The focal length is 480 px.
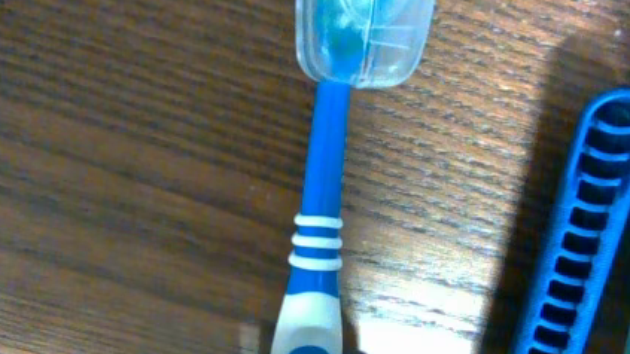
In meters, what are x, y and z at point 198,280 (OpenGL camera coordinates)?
(-0.023, -0.020, -0.091)

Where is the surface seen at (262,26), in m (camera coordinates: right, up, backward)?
(-0.009, 0.027, -0.087)

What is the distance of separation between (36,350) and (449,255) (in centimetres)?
8.4

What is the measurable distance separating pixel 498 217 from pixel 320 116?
4.0 cm

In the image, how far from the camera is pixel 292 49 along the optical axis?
8.8 centimetres

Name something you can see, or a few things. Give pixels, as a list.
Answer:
- clear cap (368, 2)

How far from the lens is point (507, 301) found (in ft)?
0.32

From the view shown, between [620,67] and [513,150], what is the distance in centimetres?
2.4

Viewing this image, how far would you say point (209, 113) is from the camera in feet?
0.29

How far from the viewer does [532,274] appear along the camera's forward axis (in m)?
0.09

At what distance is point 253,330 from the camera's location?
9.4 centimetres

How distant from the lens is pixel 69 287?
0.292 feet

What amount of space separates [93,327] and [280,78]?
0.199 feet

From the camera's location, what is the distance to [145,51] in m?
0.09

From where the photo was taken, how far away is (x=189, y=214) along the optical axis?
89 mm
